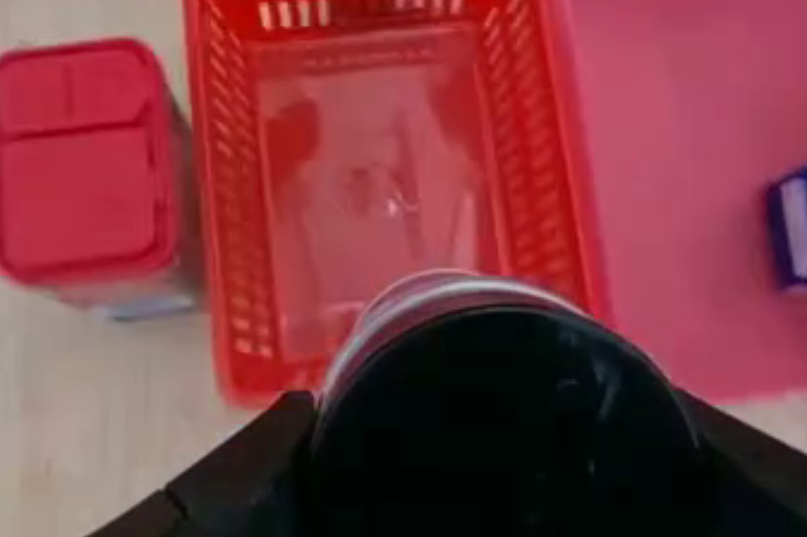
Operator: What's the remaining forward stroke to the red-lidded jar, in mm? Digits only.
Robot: 101
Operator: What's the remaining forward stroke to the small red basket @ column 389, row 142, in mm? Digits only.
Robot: 198
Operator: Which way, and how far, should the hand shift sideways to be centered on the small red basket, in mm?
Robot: left by 17
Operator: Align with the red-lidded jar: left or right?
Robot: left
